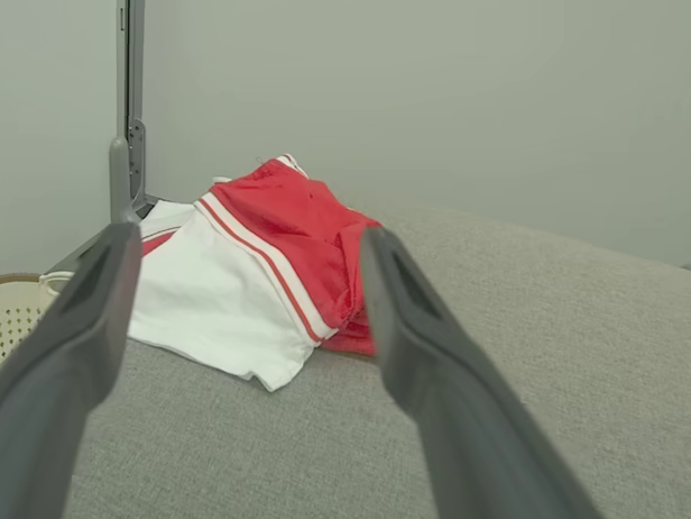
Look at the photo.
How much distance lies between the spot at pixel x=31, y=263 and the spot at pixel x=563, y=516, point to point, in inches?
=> Around 33.9 in, point to point.
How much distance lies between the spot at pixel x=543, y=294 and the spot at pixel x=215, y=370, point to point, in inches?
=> Around 10.4 in, point to point.
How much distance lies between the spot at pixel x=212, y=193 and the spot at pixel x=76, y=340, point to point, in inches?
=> Around 13.8 in, point to point.
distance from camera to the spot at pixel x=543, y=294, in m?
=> About 0.462 m.
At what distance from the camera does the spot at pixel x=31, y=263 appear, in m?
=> That's 0.767 m.
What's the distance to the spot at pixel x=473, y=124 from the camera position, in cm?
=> About 90.1 cm from the camera.
